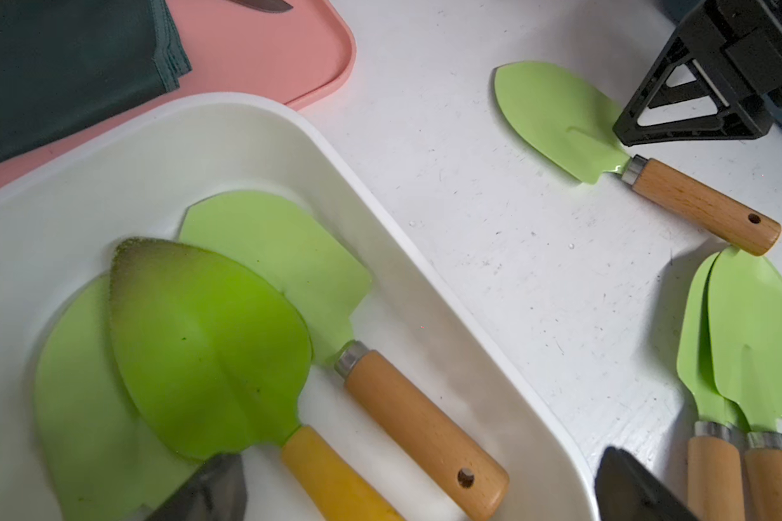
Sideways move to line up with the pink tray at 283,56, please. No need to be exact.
left by 9 centimetres

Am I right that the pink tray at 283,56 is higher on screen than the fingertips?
yes

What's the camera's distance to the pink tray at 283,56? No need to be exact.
around 27 centimetres

